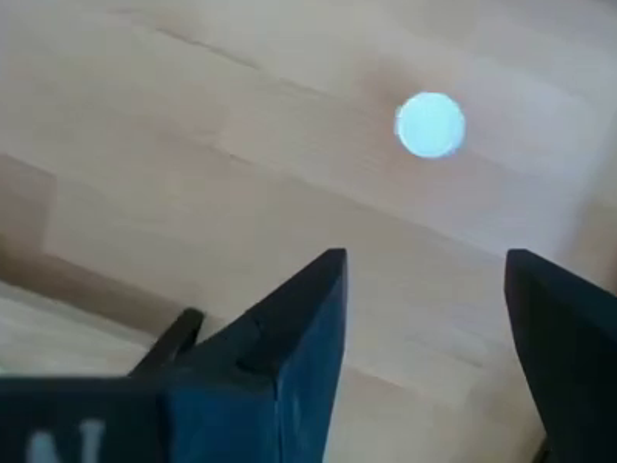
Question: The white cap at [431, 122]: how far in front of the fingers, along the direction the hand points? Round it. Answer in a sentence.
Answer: The gripper's remaining advance to be level with the white cap at [431, 122] is 0.10 m.

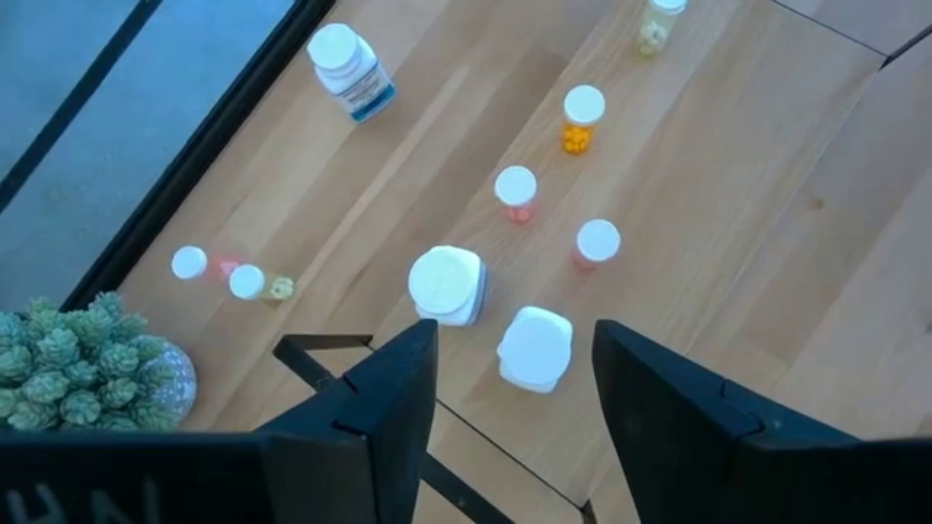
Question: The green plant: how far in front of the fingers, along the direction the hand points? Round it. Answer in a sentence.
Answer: The gripper's remaining advance to be level with the green plant is 0.17 m.

